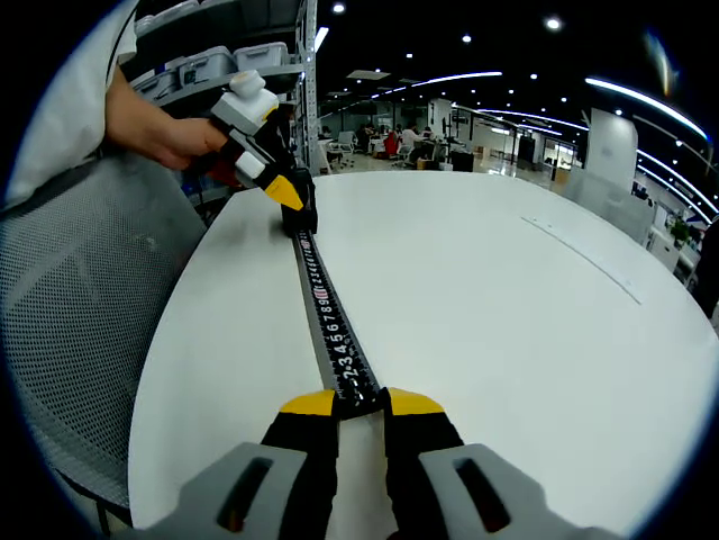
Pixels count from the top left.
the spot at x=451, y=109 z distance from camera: 484.7 cm
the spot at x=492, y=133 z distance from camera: 465.3 cm
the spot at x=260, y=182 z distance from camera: 24.0 cm
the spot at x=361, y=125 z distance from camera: 521.5 cm
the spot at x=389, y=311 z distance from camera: 18.8 cm
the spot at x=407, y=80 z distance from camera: 438.9 cm
